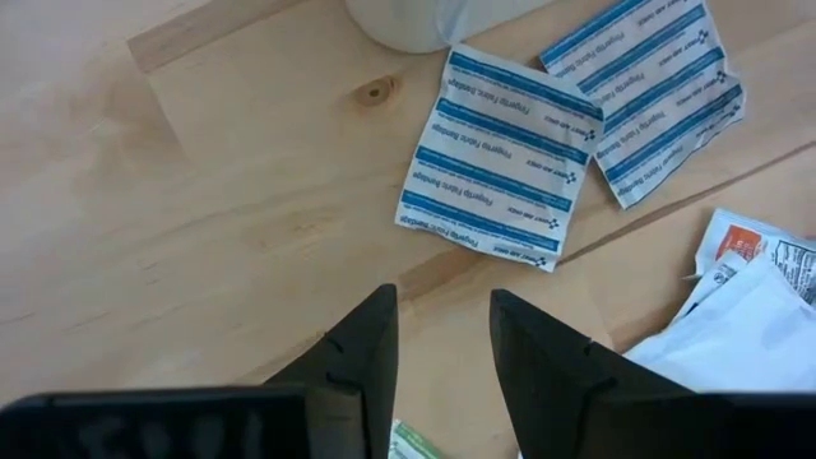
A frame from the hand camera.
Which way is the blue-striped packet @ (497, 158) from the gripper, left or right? Right, no doubt.
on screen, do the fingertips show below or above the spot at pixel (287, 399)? The fingertips appear above the spot at pixel (287, 399) in the image.
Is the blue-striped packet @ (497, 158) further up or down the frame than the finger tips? The blue-striped packet @ (497, 158) is further up in the frame.
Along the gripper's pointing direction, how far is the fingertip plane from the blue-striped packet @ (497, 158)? Around 5.4 cm forward.
